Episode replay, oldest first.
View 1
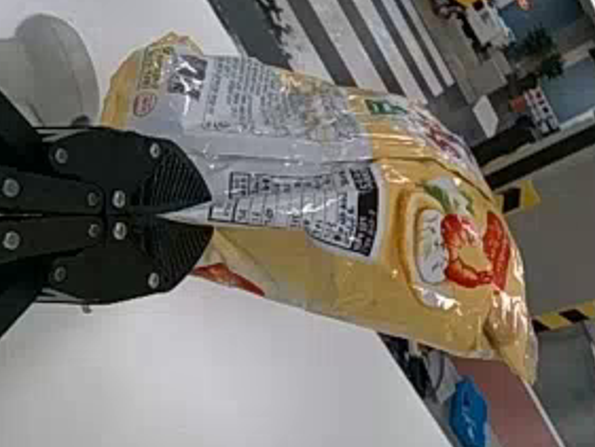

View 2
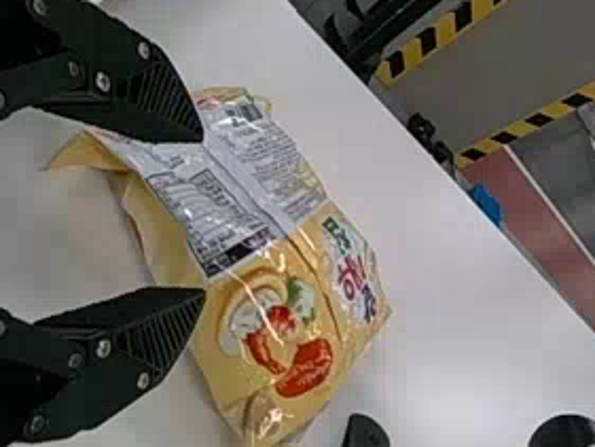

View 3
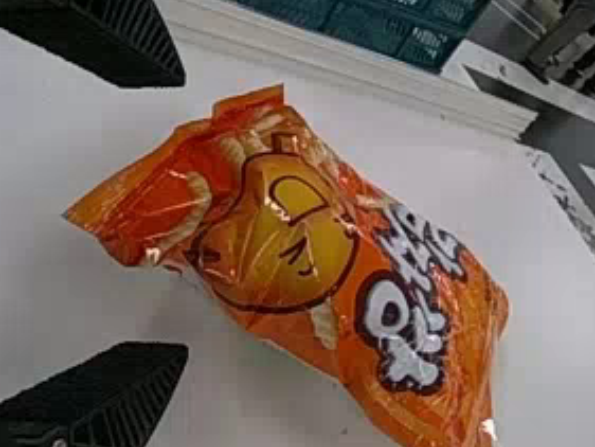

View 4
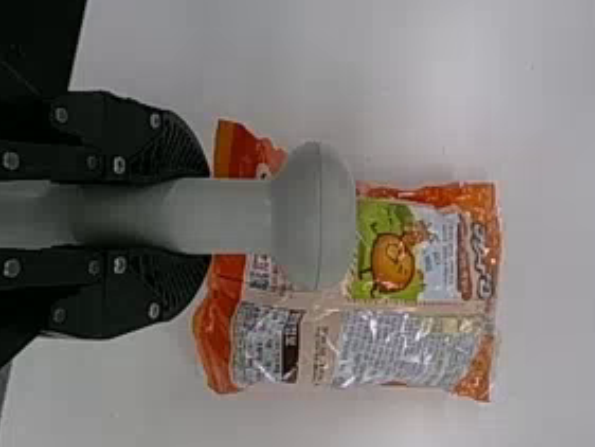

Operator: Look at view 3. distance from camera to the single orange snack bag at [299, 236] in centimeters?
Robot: 19.7 cm
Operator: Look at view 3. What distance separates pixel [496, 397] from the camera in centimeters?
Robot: 29.5 cm
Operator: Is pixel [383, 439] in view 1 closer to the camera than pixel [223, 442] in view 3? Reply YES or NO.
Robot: NO
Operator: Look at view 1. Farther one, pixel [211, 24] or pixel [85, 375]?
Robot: Pixel [211, 24]
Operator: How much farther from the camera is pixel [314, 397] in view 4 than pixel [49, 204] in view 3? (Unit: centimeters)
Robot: 8.3 cm
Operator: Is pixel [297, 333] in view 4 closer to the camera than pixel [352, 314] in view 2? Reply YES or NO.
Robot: YES
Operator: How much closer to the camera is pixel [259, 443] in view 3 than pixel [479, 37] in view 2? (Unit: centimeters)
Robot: 172.1 cm
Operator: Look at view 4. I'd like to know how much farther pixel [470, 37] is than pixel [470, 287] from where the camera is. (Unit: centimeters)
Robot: 8.7 cm
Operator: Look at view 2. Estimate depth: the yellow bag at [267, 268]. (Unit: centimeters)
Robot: 28.6 cm
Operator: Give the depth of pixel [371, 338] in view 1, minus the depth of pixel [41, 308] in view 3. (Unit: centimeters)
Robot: 41.4 cm
